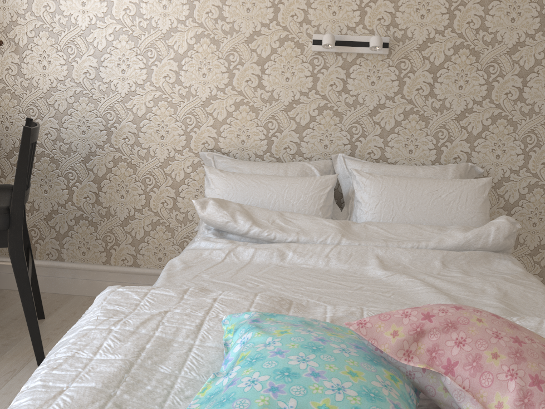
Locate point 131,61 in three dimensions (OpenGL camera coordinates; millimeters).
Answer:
(-635, 641, -2157)

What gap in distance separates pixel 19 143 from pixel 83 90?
41 centimetres

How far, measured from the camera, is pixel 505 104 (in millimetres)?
2065

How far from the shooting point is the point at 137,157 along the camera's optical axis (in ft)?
7.39

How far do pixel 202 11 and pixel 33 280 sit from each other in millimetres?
1352

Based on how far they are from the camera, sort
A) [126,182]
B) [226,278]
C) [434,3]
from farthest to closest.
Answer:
[126,182]
[434,3]
[226,278]

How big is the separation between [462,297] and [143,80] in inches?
62.4

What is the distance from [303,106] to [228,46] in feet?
1.39

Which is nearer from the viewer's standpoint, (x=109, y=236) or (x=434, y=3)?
(x=434, y=3)

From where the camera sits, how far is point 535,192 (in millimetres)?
2137

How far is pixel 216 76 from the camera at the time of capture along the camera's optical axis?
2141mm

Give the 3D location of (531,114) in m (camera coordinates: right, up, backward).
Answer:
(1.11, 0.38, -2.06)

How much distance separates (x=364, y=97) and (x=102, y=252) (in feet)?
4.65

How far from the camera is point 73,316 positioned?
220 centimetres

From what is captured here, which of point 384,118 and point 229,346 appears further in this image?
point 384,118

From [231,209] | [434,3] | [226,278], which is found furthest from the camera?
[434,3]

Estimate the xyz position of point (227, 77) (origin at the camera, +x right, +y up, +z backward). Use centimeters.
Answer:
(-20, 56, -214)

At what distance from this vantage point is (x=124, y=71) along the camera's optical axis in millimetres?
2170

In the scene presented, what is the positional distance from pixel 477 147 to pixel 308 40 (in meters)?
0.87

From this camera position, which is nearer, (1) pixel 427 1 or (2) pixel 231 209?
(2) pixel 231 209

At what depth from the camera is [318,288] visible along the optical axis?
138 centimetres

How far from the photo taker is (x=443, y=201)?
72.7 inches

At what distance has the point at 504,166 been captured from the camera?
212cm
